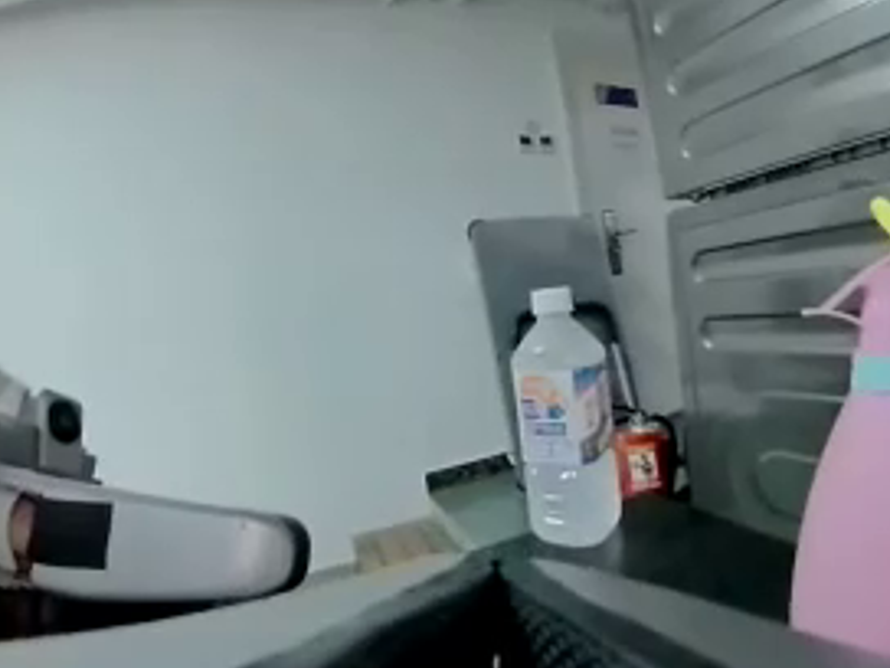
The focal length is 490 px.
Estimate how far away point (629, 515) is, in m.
0.402
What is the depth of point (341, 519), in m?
1.858
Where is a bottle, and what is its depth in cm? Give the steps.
Location: (564, 427)
Edges: (514, 423), (609, 414)
Apparent span = sqrt((609 - 514)^2 + (423 - 414)^2) = 95 px
Physical span ≈ 7.3 cm
Distance = focal length * physical span / apparent span = 490 * 7.3 / 95 = 37.7 cm
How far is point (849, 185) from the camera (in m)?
0.459
